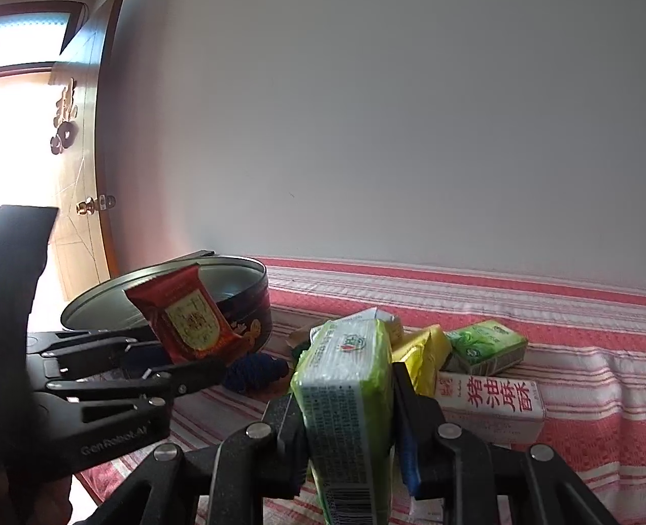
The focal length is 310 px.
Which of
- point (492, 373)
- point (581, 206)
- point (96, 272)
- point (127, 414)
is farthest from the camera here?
point (96, 272)

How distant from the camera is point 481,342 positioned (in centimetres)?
26.5

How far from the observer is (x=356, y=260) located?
26.46 inches

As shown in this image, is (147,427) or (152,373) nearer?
(147,427)

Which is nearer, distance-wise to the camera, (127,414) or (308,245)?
(127,414)

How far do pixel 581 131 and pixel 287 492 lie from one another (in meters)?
0.670

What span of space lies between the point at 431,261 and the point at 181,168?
28.92 inches

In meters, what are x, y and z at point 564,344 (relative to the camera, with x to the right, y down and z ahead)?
(0.283, 0.091, 0.278)

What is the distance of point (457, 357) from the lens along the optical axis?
0.255m

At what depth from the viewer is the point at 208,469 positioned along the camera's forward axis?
0.217ft

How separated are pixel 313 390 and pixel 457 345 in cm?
23.0

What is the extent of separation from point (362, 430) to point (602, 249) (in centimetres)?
64.3

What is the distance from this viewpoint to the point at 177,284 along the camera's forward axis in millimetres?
188

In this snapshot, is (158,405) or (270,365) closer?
(158,405)

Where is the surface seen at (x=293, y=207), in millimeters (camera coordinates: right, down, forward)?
(-68, -125, 706)

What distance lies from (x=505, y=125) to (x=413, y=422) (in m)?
0.581

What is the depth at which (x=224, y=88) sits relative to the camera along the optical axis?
0.707 metres

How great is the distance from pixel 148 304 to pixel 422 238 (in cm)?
53.1

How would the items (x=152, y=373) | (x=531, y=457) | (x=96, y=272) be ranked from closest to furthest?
(x=531, y=457) → (x=152, y=373) → (x=96, y=272)

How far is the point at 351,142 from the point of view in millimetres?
608

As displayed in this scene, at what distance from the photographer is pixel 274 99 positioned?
0.656 metres

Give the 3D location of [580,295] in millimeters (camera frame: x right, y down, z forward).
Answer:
(448, 47, 407)

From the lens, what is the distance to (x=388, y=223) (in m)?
0.621
